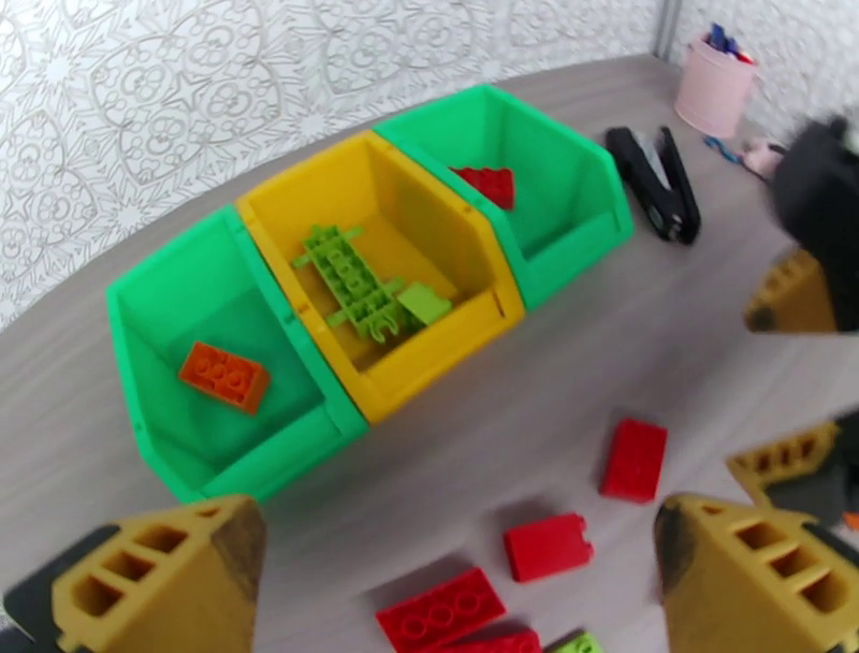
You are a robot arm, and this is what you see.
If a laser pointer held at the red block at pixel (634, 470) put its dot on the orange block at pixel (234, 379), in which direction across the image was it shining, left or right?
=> left
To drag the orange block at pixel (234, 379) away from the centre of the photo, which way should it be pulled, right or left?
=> left
